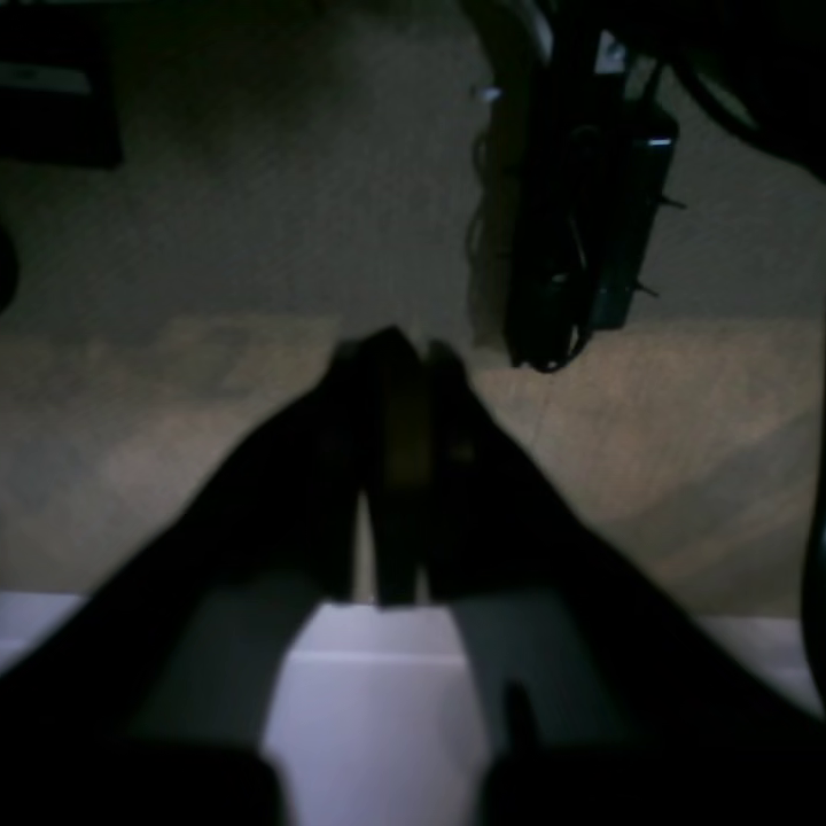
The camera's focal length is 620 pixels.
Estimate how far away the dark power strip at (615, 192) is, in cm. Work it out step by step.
Physical size ≈ 12.8 cm
Edge pixels: (522, 179), (667, 200)
Size in the image = √((667 - 522)² + (200 - 179)²) = 147 px
Depth = focal length · physical size / size in the image = 620 · 12.8 / 147 = 54.0 cm
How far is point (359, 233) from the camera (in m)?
0.624
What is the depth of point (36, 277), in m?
0.679
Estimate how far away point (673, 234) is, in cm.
62.5
